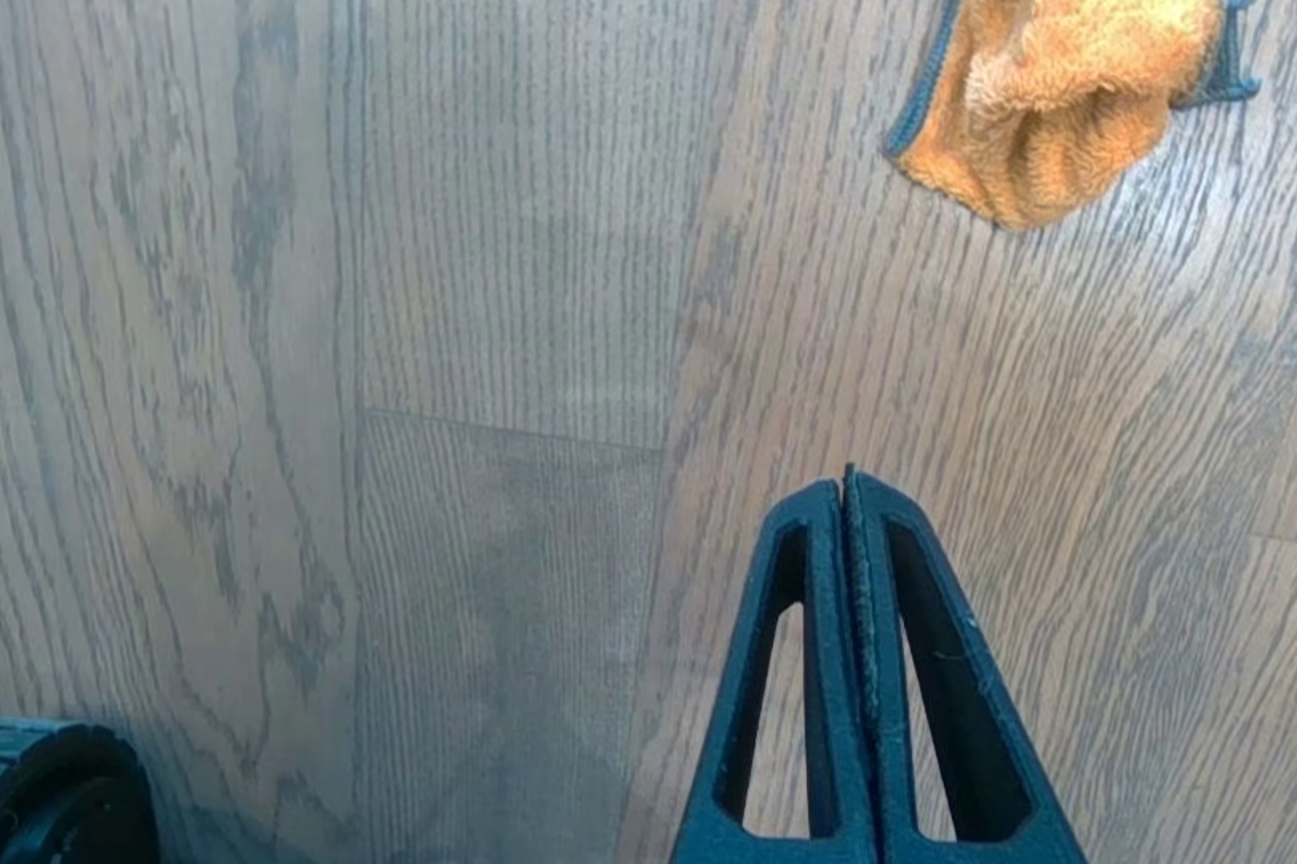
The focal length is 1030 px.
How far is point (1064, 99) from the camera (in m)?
0.300
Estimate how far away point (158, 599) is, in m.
0.466
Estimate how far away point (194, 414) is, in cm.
43.4
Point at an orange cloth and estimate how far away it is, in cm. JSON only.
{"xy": [1067, 85], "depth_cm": 29.6}
